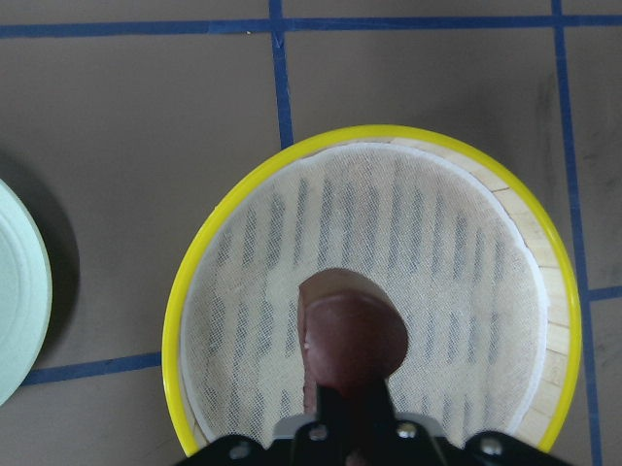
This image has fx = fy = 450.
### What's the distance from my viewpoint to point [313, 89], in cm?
34.5 cm

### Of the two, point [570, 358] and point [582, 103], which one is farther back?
point [582, 103]

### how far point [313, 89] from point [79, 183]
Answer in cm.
18.3 cm

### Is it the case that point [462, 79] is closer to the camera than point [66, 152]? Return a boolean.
false

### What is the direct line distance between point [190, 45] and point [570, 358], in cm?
32.3 cm

